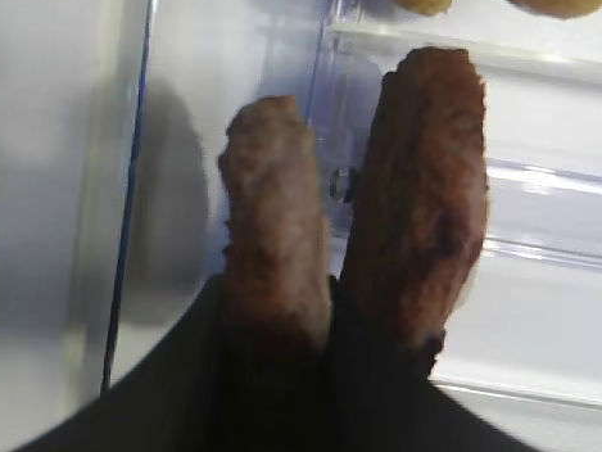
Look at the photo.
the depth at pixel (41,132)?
It's about 213 mm away.
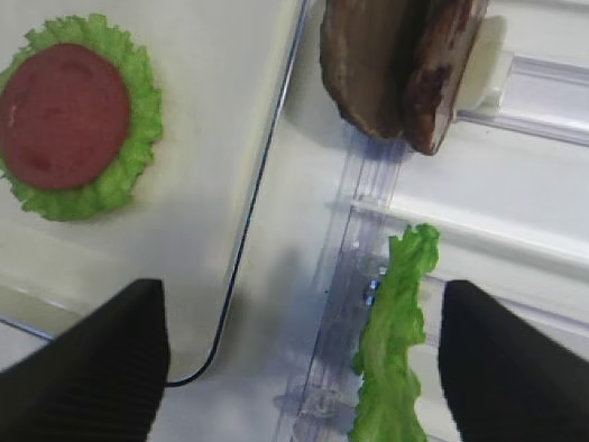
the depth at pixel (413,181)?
It's about 284 mm away.
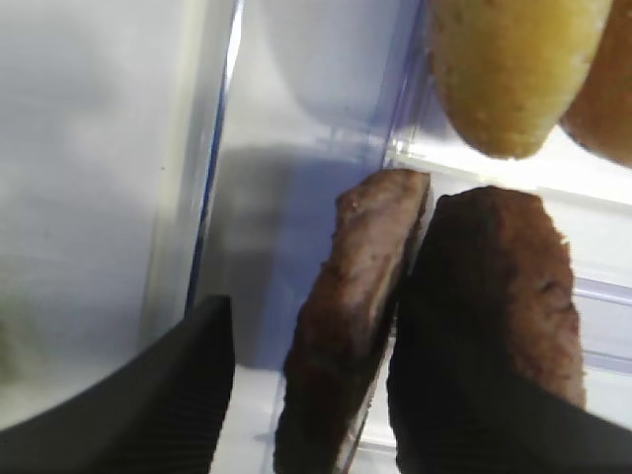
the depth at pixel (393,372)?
It's about 122 mm away.
